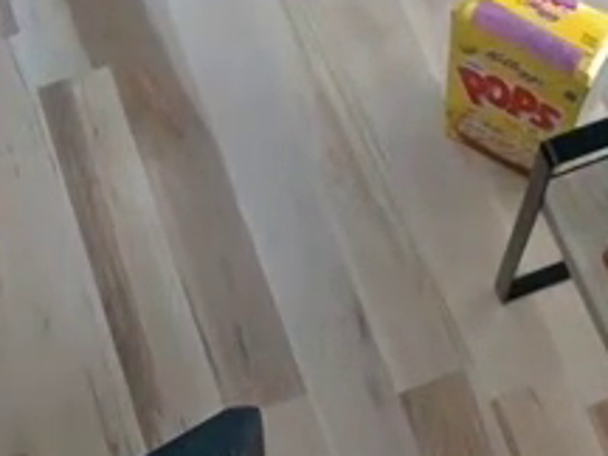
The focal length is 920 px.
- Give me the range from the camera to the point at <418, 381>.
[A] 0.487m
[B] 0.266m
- A
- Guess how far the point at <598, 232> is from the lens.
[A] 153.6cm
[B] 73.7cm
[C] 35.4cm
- C
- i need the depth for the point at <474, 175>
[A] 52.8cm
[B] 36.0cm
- A
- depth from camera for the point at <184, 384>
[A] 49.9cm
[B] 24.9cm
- A
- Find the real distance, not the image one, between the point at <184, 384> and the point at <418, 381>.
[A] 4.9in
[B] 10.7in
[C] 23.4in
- A
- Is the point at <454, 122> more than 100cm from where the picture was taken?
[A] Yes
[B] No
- B
